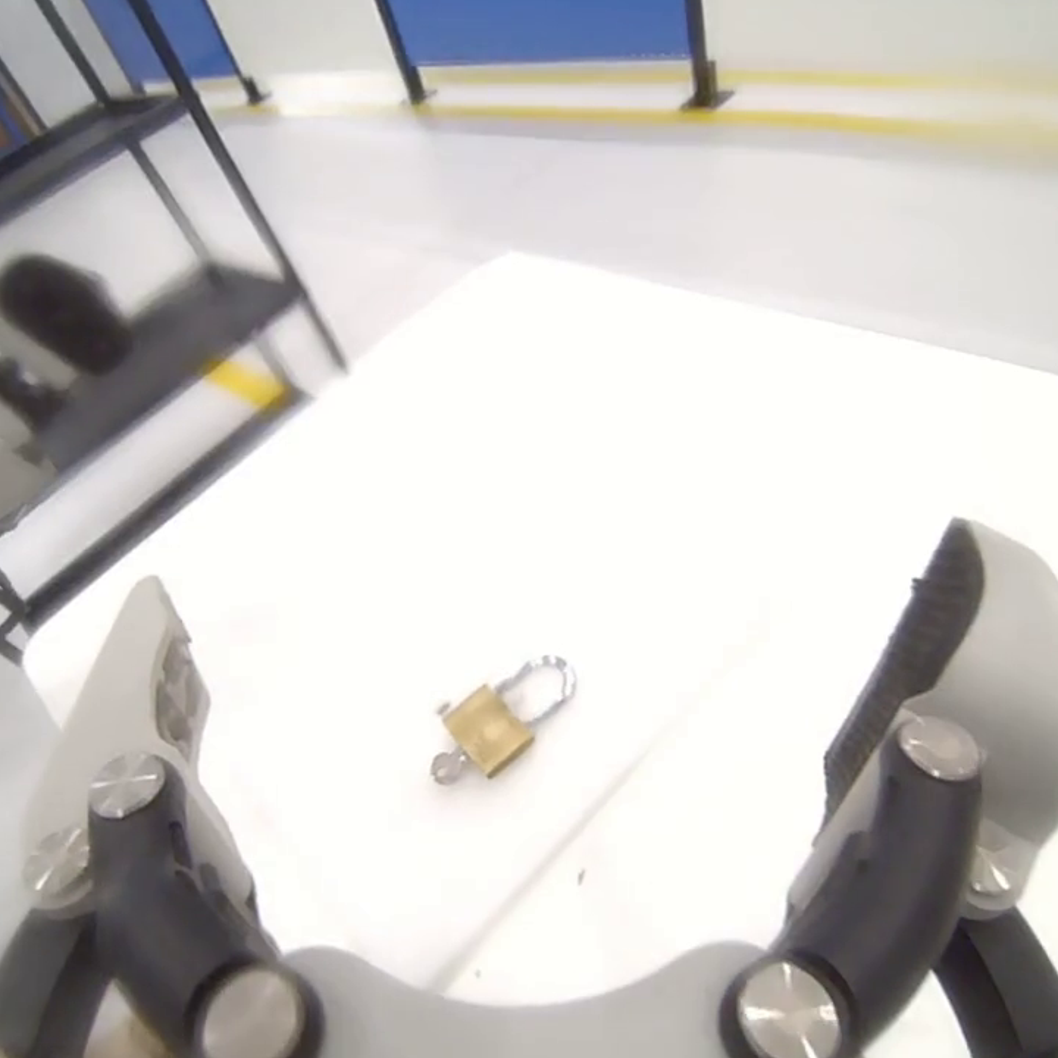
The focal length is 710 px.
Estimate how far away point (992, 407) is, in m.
0.45
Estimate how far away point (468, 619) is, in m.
0.46
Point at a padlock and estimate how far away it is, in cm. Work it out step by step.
Location: (490, 736)
Opposite edges: (435, 757), (575, 686)
Size in the image = sqrt((575 - 435)^2 + (757 - 686)^2) = 157 px
Physical size ≈ 8.9 cm
Distance from the camera = focal length * physical size / size in the image = 710 * 8.9 / 157 = 40.2 cm
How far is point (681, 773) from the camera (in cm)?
35.8
